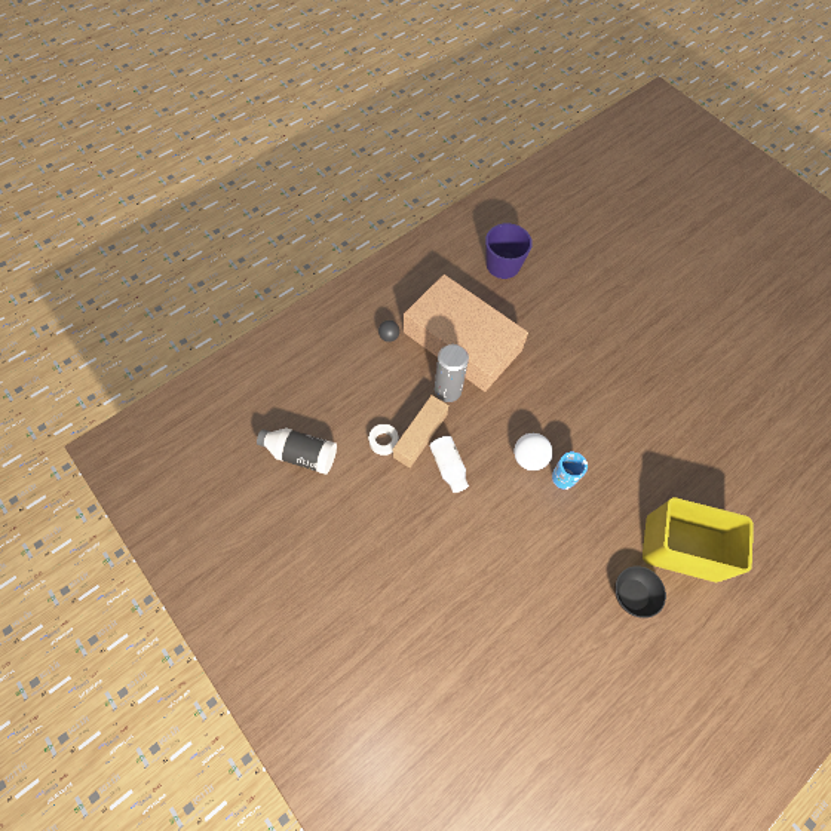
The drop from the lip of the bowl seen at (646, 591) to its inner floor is 1.2 in.
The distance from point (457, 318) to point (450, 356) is 5.5 in.
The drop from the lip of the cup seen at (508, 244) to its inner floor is 2.8 in.
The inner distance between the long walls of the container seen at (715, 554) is 3.3 in.
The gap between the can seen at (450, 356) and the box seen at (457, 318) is 0.7 in.
